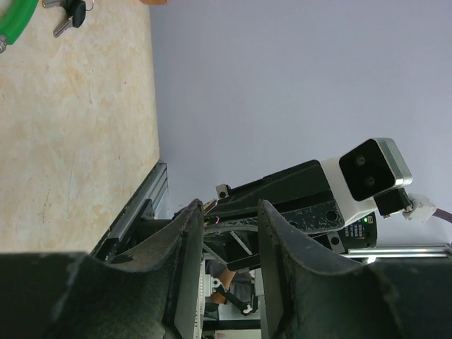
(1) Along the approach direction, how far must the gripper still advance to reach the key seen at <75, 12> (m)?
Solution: The key seen at <75, 12>: 0.226m.
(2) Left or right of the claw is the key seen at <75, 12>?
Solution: For the key seen at <75, 12>, it's left.
